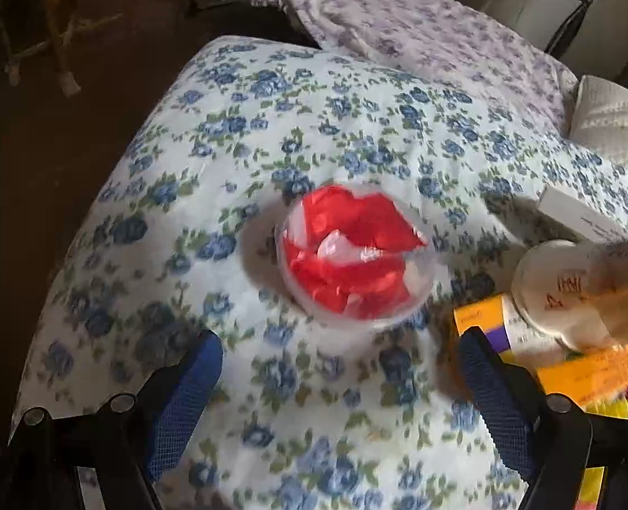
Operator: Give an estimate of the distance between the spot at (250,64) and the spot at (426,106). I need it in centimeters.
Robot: 12.2 centimetres
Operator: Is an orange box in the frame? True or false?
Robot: true
